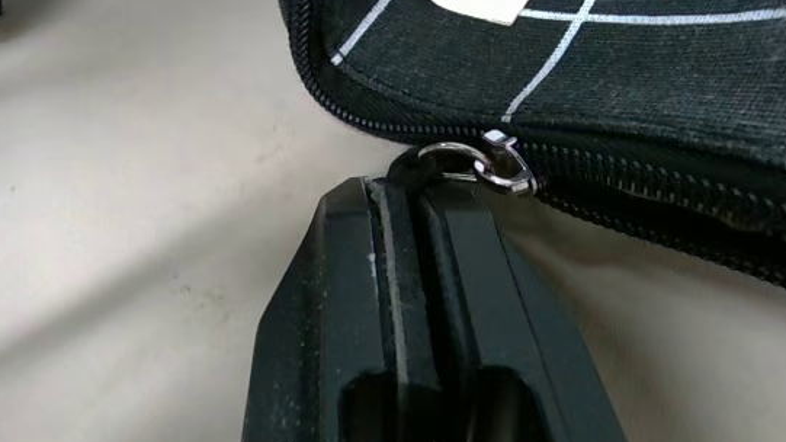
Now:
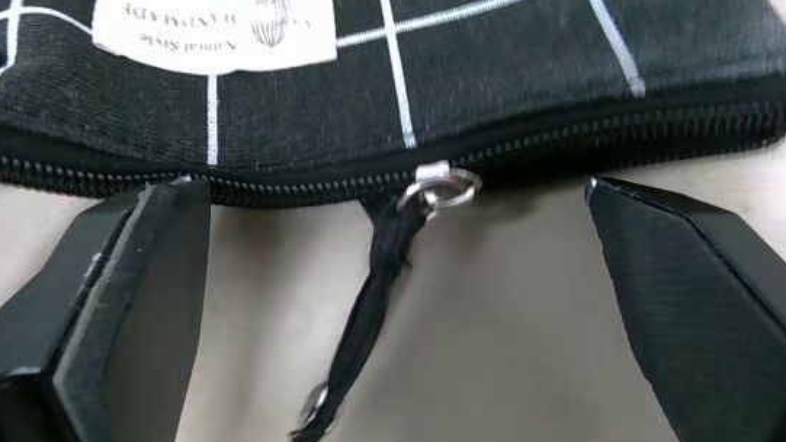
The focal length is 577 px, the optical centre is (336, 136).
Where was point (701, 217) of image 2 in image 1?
on the gripper
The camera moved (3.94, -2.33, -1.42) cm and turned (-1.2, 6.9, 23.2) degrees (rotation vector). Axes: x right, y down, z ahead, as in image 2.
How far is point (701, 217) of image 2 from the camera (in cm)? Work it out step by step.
In image 1: it moves with the camera, so can't triangulate
Depth by eye ~ 7.5 cm
